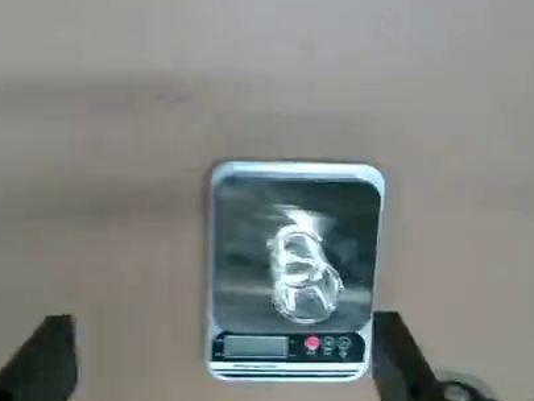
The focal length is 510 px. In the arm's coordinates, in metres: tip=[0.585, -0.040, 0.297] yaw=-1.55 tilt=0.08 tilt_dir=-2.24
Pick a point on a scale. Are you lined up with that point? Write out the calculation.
Scale: at (294, 223)
Going straight down, the gripper lands at: (227, 146)
Gap right in the image ~ 0.055 m
Gap up in the image ~ -0.061 m
Image right, in the arm's axes = (cos(yaw), sin(yaw)) = (cos(-1.55), sin(-1.55)) = (0.021, -1.000)
Image up, in the arm's axes = (-sin(yaw), cos(yaw)) = (1.000, 0.021)
Move = gap right * image right + gap up * image up = 0.055 * (0.021, -1.000) + (-0.061) * (1.000, 0.021) = (-0.060, -0.056) m
New position = tip + move = (0.585, -0.040) + (-0.060, -0.056) = (0.525, -0.096) m
Distance to move = sqrt((-0.060)**2 + (-0.056)**2) = 0.082 m
Lined up (within 0.02 m)? 0.082 >= 0.02, so no
